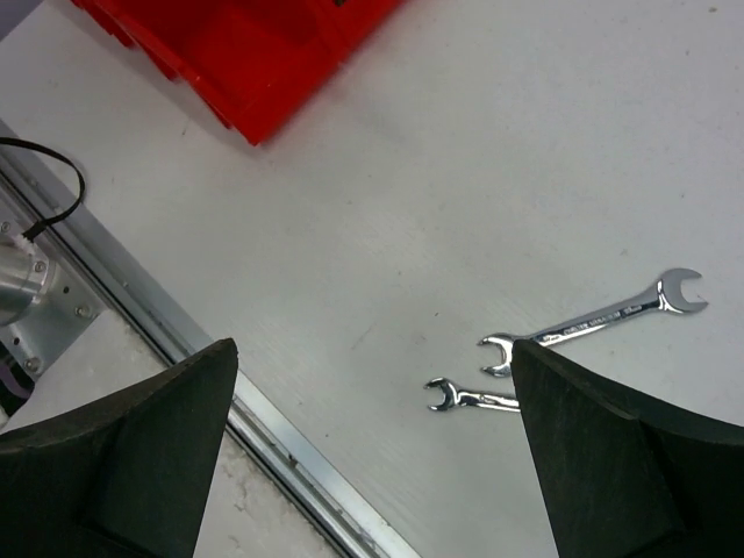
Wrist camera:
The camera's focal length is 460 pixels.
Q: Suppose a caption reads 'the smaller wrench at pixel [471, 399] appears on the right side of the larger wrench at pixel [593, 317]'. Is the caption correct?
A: No.
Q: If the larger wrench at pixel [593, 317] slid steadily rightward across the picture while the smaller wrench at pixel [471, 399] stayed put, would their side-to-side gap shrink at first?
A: No.
